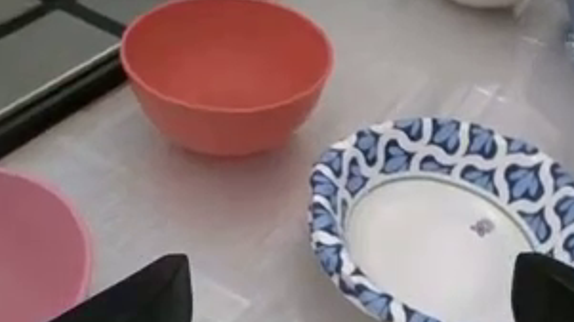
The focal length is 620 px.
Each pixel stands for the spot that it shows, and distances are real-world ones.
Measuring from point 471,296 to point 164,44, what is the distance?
293 millimetres

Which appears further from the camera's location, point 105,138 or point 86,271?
point 105,138

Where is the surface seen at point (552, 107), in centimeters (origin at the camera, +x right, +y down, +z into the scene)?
(24.5, -4.9, 56.8)

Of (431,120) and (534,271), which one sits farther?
(431,120)

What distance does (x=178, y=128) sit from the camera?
422mm

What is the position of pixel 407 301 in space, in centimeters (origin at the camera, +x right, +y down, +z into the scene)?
(7.3, 8.6, 37.2)

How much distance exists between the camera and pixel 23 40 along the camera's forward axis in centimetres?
222.3

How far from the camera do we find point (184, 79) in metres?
0.500

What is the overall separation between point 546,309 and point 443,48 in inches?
22.13

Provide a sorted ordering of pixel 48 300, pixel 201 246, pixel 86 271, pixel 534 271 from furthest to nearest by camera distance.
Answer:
pixel 201 246, pixel 48 300, pixel 86 271, pixel 534 271

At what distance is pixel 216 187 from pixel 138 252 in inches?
3.03

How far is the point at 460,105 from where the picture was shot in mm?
552

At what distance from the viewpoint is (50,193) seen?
31.8cm

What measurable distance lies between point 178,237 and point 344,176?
0.380ft

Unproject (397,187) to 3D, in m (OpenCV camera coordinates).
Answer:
(0.078, 0.019, 0.434)

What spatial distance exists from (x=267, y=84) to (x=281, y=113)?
3.98 inches

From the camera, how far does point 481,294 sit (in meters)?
0.382

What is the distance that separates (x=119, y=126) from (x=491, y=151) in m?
0.276

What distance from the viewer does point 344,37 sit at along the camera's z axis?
0.617m

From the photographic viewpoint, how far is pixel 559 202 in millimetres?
406

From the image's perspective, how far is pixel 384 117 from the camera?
1.719ft

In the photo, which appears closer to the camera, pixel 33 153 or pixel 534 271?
pixel 534 271

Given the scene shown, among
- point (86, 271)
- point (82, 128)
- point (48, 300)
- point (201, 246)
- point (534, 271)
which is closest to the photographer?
point (534, 271)
